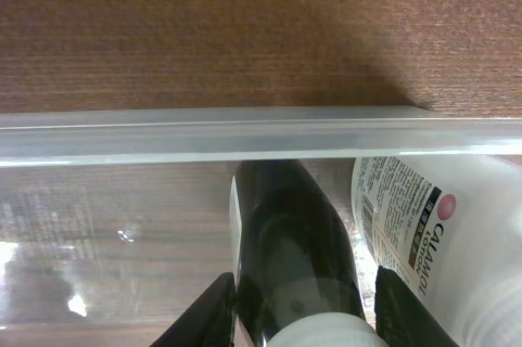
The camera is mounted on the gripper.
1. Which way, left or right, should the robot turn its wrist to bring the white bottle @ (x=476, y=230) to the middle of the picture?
Right
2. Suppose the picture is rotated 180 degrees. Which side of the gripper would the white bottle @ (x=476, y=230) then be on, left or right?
Left
